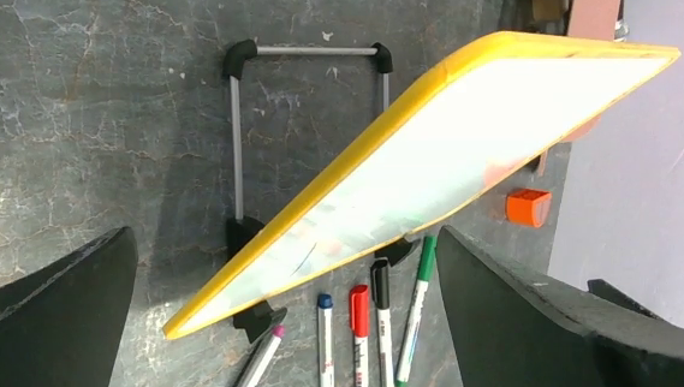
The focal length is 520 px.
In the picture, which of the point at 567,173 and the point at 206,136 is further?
the point at 567,173

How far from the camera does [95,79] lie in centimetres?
22.5

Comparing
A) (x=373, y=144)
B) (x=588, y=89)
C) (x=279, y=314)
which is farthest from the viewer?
(x=279, y=314)

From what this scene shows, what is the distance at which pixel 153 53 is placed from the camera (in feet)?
0.81

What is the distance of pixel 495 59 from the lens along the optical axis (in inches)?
5.42

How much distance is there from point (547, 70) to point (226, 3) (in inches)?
6.85

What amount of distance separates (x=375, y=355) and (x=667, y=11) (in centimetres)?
71.4

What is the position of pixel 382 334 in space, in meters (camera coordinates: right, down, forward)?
(0.033, 0.119, 0.450)

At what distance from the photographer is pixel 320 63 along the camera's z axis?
34.2 cm

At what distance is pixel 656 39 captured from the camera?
0.82m

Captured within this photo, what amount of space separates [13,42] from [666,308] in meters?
0.84

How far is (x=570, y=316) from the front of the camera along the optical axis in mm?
89

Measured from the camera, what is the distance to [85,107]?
0.22 metres

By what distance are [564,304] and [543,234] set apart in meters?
0.73

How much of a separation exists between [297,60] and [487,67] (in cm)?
20.5

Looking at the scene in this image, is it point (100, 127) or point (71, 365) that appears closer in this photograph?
point (71, 365)

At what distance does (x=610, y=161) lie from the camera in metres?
0.83

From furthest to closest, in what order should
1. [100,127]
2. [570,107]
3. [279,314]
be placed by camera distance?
1. [279,314]
2. [570,107]
3. [100,127]

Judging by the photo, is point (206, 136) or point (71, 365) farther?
point (206, 136)

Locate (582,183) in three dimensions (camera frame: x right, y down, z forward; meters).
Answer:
(0.372, -0.017, 0.848)

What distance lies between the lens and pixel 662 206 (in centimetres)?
78.6

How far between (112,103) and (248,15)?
98 mm

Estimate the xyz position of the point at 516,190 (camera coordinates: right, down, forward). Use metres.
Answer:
(0.213, -0.004, 0.665)
